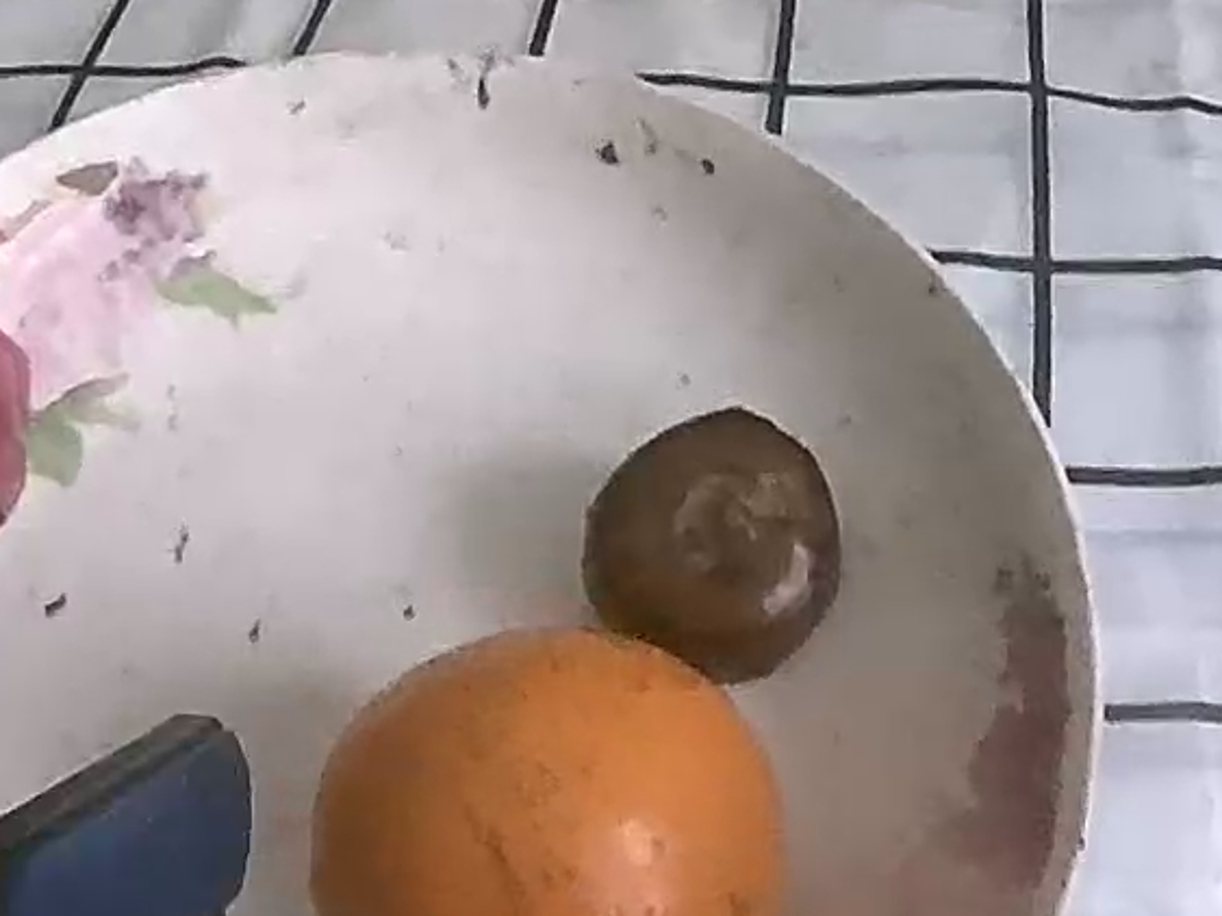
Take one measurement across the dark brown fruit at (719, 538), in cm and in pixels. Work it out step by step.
True size ≈ 3.2 cm
Edges: (607, 484), (833, 594)
Size in pixels = √((833 - 607)² + (594 - 484)²) = 251 px
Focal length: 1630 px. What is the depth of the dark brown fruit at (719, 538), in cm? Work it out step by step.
Distance from the camera = focal length × true size / size in pixels = 1630 × 3.2 / 251 = 20.8 cm
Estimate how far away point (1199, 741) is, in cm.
20.9
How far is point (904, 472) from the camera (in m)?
0.217
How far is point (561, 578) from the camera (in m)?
0.222
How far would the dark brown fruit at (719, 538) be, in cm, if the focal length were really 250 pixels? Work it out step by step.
Distance from the camera = focal length × true size / size in pixels = 250 × 3.2 / 251 = 3.2 cm
